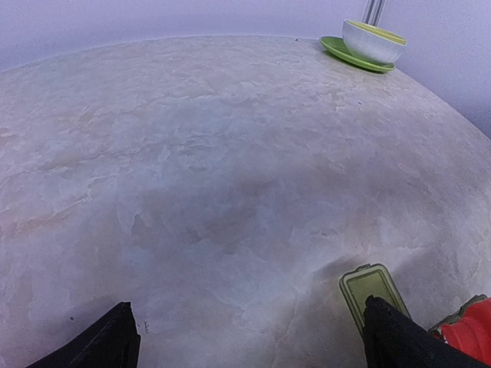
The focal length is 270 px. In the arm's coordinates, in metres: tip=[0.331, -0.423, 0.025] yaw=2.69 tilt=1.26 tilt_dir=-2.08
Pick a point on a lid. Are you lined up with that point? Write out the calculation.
Lid: pixel (369, 280)
Where the gripper would land if it went straight down: (241, 331)
Gap right in the image ≈ 0.058 m
Gap up in the image ≈ 0.016 m
Image right, in the arm's axes = (cos(yaw), sin(yaw)) = (cos(2.69), sin(2.69)) = (-0.900, 0.436)
Image up, in the arm's axes = (-sin(yaw), cos(yaw)) = (-0.436, -0.900)
Move = gap right * image right + gap up * image up = 0.058 * (-0.900, 0.436) + 0.016 * (-0.436, -0.900) = (-0.059, 0.011) m
Goal = tip + move = (0.331, -0.423) + (-0.059, 0.011) = (0.272, -0.412) m
Length of the move = sqrt((-0.059)^2 + 0.011^2) = 0.060 m
Lined up (within 0.02 m)? 0.060 >= 0.02, so no
